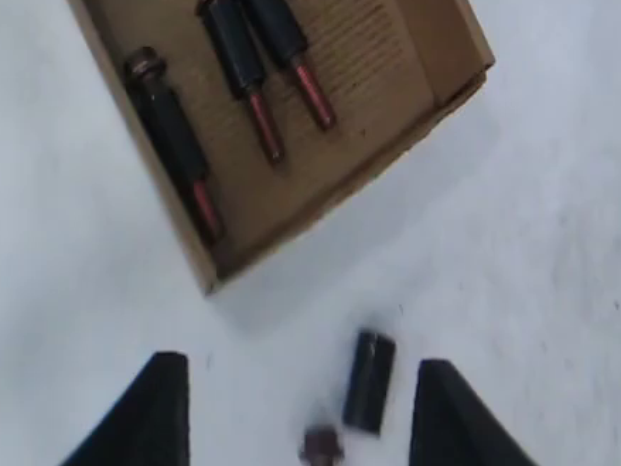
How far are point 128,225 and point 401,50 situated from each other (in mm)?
138

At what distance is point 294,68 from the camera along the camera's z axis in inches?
11.30

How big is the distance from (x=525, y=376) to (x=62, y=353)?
0.615 ft

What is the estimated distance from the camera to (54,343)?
0.265 metres

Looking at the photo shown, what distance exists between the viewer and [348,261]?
0.948 ft

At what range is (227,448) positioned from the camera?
0.274 meters

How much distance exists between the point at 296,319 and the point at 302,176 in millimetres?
59

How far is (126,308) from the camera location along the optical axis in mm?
271

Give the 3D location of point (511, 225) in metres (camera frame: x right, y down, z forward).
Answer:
(0.086, -0.003, 0.304)

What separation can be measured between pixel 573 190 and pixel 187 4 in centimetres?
18.5

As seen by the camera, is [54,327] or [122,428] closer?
[122,428]

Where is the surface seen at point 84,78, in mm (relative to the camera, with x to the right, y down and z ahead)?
(-90, -61, 275)

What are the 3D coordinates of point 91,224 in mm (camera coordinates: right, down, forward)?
(-85, -3, 271)

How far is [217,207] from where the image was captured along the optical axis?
28.5cm

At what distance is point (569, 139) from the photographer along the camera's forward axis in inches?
12.30

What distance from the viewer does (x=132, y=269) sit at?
0.272 m

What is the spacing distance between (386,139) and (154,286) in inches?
4.54

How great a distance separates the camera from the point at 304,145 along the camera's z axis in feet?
0.961

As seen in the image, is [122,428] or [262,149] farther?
[262,149]

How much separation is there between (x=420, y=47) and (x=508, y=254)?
0.316ft

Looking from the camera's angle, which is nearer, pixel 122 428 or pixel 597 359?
pixel 122 428
